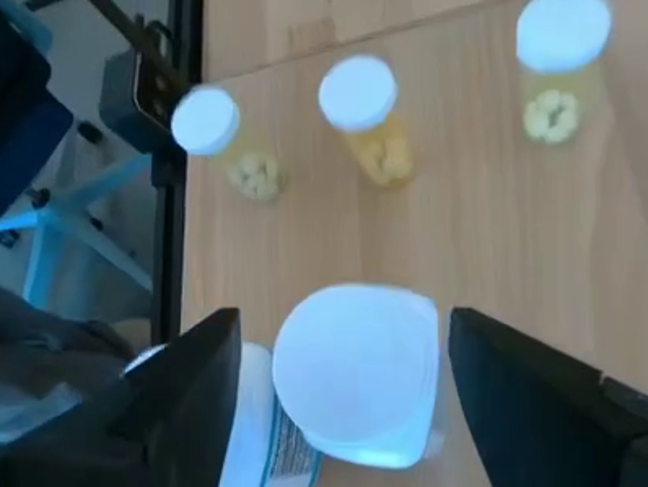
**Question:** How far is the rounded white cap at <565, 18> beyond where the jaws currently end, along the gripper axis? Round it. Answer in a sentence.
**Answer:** Depth-wise, along the approach, the rounded white cap at <565, 18> lies in front of the fingers by 8 cm.

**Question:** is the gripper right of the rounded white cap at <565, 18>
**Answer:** no

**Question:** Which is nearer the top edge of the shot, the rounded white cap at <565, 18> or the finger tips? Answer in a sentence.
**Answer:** The rounded white cap at <565, 18> is nearer the top of the shot than the finger tips.

